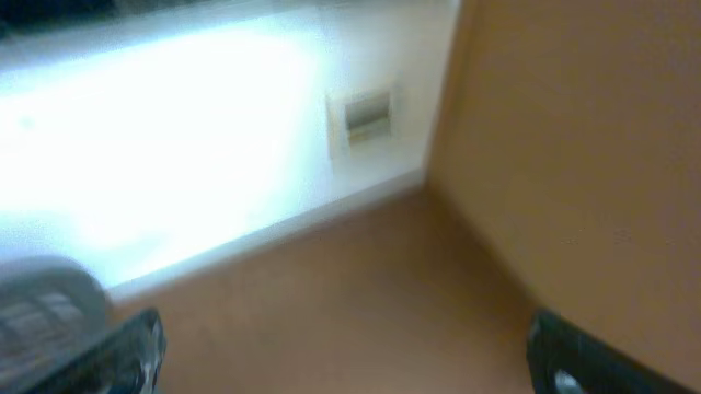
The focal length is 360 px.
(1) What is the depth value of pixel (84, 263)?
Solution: 52.4 cm
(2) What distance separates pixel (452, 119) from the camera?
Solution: 66.5 cm
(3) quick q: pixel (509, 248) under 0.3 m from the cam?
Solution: no
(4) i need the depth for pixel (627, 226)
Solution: 42.9 cm
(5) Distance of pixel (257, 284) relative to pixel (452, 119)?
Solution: 47.3 cm
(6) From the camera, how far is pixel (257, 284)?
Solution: 65.3 cm
